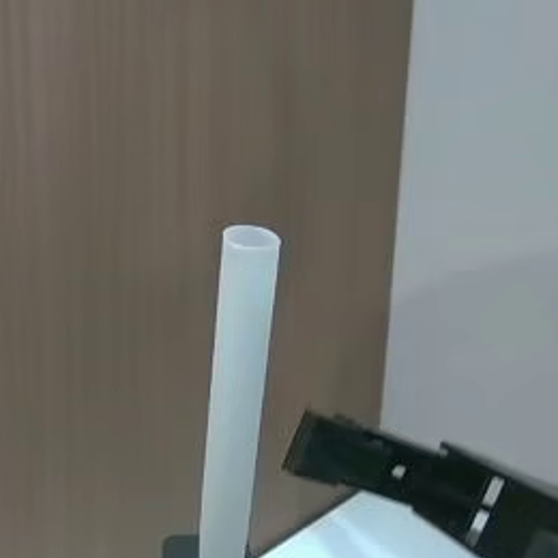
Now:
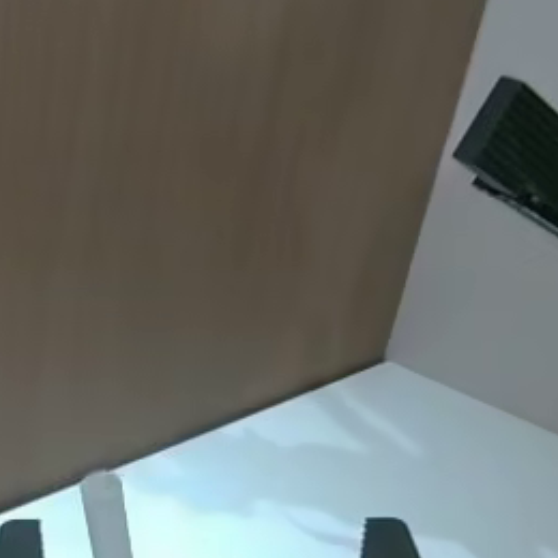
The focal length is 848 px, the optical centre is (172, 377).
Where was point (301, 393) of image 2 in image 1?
[301, 528]
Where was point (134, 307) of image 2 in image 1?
[119, 496]
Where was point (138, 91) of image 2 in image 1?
[89, 319]
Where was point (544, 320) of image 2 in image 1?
[511, 425]
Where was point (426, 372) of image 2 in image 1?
hidden
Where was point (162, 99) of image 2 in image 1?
[112, 320]
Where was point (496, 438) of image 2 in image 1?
hidden
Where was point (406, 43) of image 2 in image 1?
[331, 208]
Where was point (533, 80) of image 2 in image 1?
[455, 214]
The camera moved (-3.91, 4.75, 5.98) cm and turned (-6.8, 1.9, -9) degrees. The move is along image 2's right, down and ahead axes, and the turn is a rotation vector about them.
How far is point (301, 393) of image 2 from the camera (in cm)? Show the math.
In image 1: (301, 528)
Lens distortion: small
With the camera's turn undone = (301, 528) rotated by (6.8, -1.9, 9) degrees = (254, 442)
Parallax in y = 442 − 393 = 49 px
Pixels from centre = 442 − 377 = 65 px
Depth = (focal length × move down − pixels from centre × move ahead) ÷ parallax = (848 × 4.75 − 65 × 5.98) ÷ 49 = (4028 − 388.7) ÷ 49 = 3639.3 ÷ 49 = 74.3 cm
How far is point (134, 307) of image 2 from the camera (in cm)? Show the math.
In image 1: (119, 496)
Lens distortion: small
With the camera's turn undone = (119, 496) rotated by (6.8, -1.9, 9) degrees = (81, 383)
Parallax in y = 383 − 307 = 76 px
Pixels from centre = 383 − 377 = 6 px
Depth = (focal length × move down − pixels from centre × move ahead) ÷ parallax = (848 × 4.75 − 6 × 5.98) ÷ 76 = (4028 − 35.88) ÷ 76 = 3992.12 ÷ 76 = 52.5 cm
